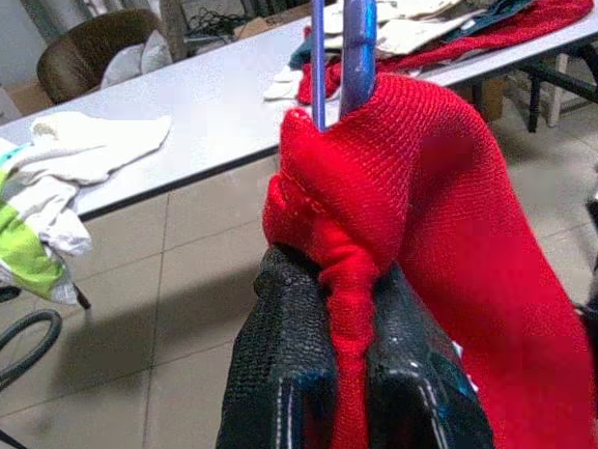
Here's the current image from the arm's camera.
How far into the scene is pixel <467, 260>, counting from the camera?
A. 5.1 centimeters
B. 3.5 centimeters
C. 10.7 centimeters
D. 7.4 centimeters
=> C.
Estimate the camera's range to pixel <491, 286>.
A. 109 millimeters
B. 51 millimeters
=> A.
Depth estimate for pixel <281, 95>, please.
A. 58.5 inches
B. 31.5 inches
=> B.
